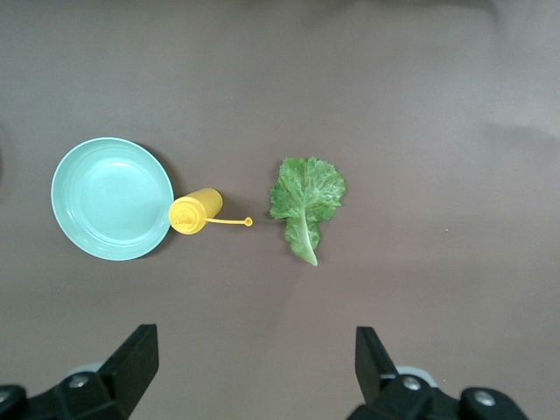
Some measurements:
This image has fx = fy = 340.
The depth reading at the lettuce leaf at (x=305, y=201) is 0.539 meters.
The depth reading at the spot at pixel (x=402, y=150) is 0.544 meters.
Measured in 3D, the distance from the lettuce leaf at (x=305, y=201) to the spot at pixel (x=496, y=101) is 0.340 meters.
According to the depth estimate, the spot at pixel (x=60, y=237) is 0.574 meters from the camera.
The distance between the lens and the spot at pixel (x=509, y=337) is 0.595 meters.
